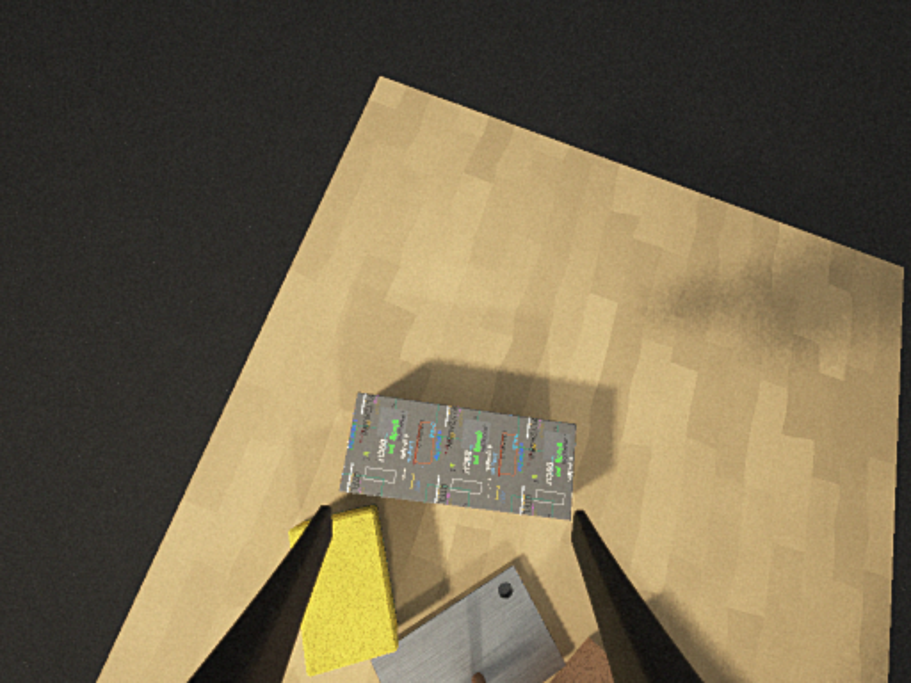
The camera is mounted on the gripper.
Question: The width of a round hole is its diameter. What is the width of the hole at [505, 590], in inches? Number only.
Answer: 0.4

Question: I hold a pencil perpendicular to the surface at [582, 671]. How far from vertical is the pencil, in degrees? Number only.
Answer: 90

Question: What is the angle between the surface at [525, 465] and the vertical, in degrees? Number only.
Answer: 90

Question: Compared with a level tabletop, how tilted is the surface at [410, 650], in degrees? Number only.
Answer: 0

